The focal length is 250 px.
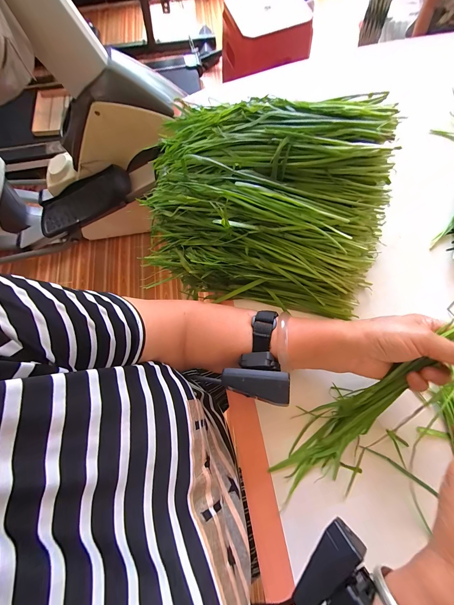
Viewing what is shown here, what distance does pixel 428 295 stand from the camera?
34.2cm

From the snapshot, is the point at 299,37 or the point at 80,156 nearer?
the point at 80,156

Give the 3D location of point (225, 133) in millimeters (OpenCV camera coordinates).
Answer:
(-1, -224, 325)

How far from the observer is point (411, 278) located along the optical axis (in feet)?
1.14

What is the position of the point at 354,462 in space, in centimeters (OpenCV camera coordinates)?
(15.1, 19.0, 29.3)

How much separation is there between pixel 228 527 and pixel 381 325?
24.7cm

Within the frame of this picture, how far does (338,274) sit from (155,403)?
0.25m

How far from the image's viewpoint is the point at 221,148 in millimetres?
327

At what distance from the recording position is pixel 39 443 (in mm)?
137

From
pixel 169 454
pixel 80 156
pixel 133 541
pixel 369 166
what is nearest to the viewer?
pixel 133 541

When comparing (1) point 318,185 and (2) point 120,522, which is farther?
(1) point 318,185

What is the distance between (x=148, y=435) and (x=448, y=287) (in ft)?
1.37

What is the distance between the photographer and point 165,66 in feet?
4.64

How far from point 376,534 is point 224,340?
265 millimetres

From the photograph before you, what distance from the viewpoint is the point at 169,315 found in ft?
0.92

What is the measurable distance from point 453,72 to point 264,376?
65.9 cm

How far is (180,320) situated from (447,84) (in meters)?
0.64

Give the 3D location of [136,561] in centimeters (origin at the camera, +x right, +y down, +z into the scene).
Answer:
(-5.8, 16.5, 15.7)

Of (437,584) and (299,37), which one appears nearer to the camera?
(437,584)

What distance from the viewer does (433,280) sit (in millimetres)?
344

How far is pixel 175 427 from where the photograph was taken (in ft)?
0.70

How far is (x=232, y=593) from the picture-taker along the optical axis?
19.1 cm

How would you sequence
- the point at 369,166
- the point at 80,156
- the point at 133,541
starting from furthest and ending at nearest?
1. the point at 80,156
2. the point at 369,166
3. the point at 133,541
